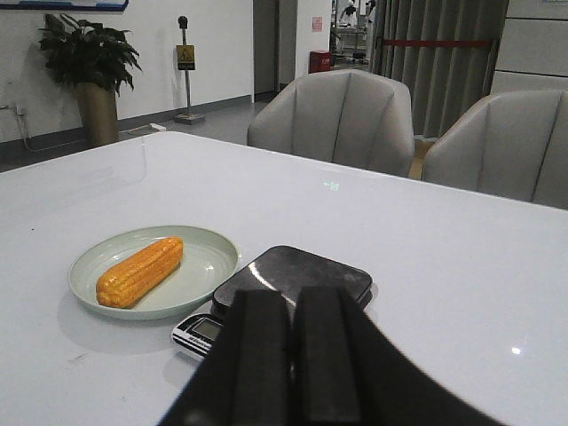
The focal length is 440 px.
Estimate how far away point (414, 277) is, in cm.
56.3
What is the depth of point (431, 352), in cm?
43.7
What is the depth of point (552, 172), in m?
1.02
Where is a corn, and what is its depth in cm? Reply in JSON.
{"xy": [133, 277], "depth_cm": 48.0}
